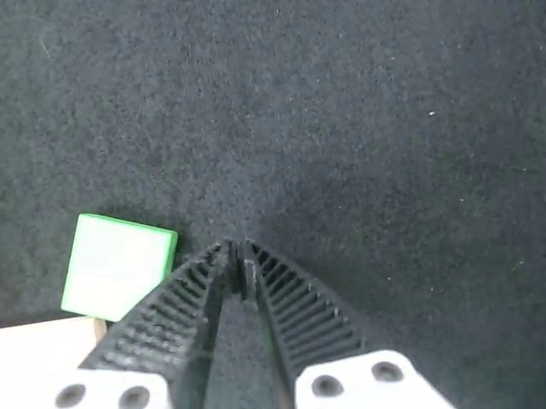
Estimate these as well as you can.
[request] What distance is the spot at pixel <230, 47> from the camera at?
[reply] 14.4 cm
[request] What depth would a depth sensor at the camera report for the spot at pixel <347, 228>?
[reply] 13.9 cm
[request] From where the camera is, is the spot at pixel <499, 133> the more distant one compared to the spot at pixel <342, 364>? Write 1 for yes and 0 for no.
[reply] 1
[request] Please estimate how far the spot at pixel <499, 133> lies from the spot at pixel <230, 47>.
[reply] 10.0 cm
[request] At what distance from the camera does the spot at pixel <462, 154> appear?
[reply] 13.5 cm
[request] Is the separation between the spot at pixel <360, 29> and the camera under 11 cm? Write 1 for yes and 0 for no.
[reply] 0
